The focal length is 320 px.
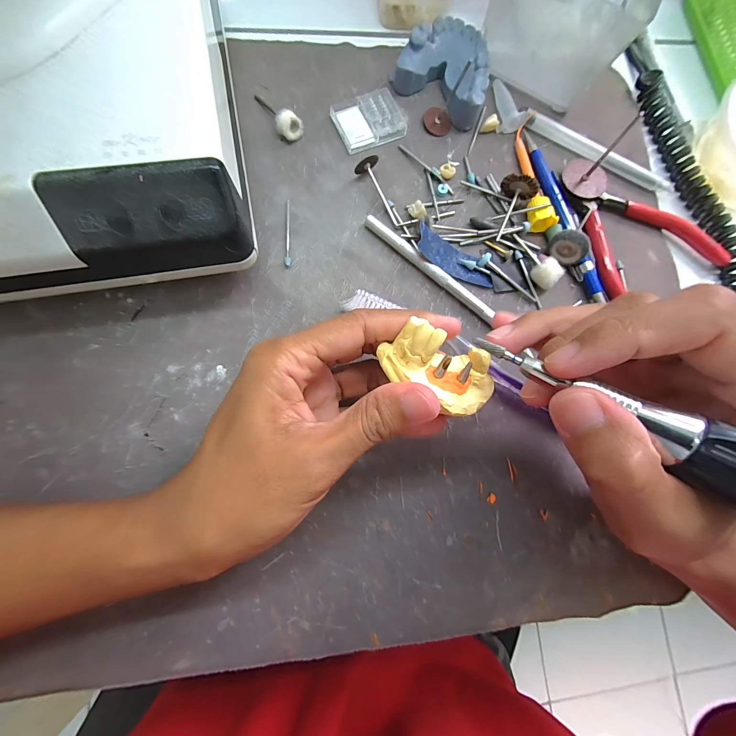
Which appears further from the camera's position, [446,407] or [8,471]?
[8,471]

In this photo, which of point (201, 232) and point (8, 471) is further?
point (8, 471)

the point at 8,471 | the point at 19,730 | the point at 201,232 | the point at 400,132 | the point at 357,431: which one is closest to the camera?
the point at 357,431

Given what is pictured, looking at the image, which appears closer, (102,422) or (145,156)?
(145,156)

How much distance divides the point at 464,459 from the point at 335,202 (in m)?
0.187

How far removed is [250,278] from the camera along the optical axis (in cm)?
19.7

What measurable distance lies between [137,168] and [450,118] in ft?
0.674

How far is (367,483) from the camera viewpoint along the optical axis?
18.7 centimetres

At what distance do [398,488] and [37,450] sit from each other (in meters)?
0.201

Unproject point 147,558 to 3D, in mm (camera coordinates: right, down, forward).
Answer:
(-81, 70, 116)

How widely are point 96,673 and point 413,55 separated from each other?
405 millimetres

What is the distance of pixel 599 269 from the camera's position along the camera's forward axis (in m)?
0.218

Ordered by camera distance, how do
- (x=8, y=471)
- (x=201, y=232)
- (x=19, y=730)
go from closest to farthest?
(x=201, y=232) → (x=8, y=471) → (x=19, y=730)

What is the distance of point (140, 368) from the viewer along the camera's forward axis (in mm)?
184

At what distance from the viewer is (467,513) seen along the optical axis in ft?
0.626

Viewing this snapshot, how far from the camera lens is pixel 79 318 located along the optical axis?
18.6 cm

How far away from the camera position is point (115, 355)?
18.4 cm

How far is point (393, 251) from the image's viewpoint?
0.211 metres

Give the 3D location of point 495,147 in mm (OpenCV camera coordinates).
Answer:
(93, -160, 231)

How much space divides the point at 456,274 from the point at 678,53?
31.0 centimetres

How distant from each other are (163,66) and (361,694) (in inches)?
17.72

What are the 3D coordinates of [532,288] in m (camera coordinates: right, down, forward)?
(0.111, -0.054, 0.214)

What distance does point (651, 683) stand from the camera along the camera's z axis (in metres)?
0.920
